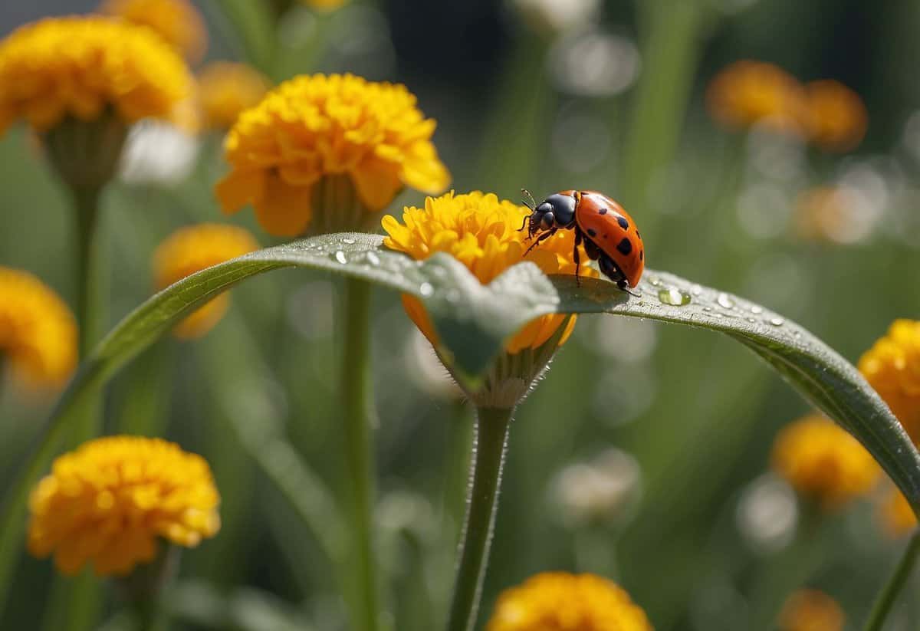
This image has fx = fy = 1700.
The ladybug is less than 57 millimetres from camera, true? No.
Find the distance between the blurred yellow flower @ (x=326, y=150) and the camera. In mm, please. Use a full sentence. The range from the camera to the blurred yellow flower @ (x=326, y=150) is 95 millimetres.
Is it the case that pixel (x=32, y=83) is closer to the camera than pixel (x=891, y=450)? No.
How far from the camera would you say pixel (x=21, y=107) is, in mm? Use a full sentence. From the viewpoint of this photo, pixel (x=21, y=107) is 113 millimetres away.
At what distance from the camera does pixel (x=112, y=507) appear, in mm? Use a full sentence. In this image, the depth of pixel (x=112, y=507) is roughly 98 millimetres.
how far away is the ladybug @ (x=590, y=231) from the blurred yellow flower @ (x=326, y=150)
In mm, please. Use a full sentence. The straight-line distance between the blurred yellow flower @ (x=326, y=150) and the ladybug @ (x=590, y=231) is 17 millimetres.
